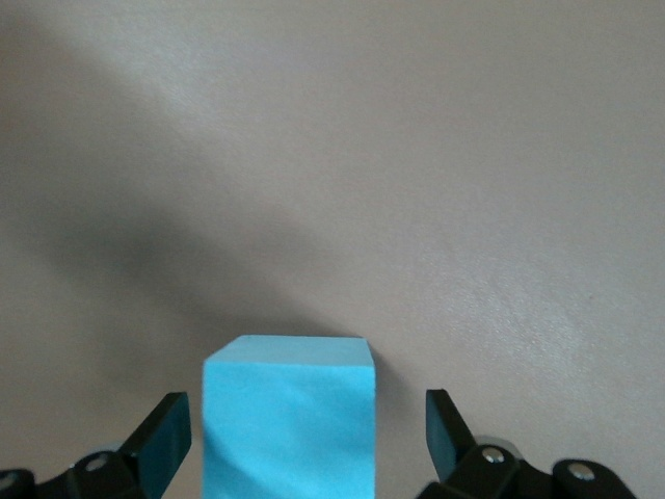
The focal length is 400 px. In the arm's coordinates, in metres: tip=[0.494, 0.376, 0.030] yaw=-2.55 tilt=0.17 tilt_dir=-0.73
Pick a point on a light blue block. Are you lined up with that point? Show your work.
Light blue block: pixel (289, 417)
Spot straight below the gripper: (308, 397)
Offset right in the picture ≈ -0.003 m
Offset up in the picture ≈ 0.002 m
Picture right, in the arm's axes = (cos(yaw), sin(yaw)) = (cos(-2.55), sin(-2.55)) = (-0.830, -0.558)
Picture up, in the arm's axes = (-sin(yaw), cos(yaw)) = (0.558, -0.830)
Move = offset right * picture right + offset up * picture up = -0.003 * (-0.830, -0.558) + 0.002 * (0.558, -0.830) = (0.004, 0.000) m
Target = tip + move = (0.494, 0.376) + (0.004, 0.000) = (0.498, 0.376) m
Length of the move = sqrt(0.004^2 + 0.000^2) = 0.004 m
Lined up (within 0.02 m)? 0.004 < 0.02, so yes
